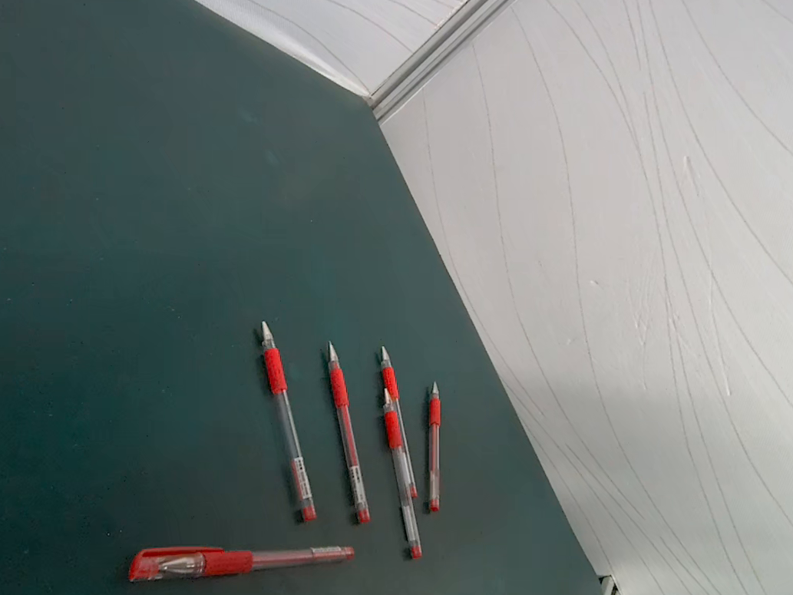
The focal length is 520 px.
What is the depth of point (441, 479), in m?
0.477
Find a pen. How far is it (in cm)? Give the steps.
Pixel: (269, 344)
Edges: (263, 321), (309, 520)
Size in the image = √((309 − 263)² + (520 − 321)²) = 204 px
Actual size ≈ 13.4 cm
Distance from the camera = focal length × actual size / size in the image = 520 × 13.4 / 204 = 34.2 cm
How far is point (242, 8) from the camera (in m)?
0.559
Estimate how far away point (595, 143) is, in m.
0.665
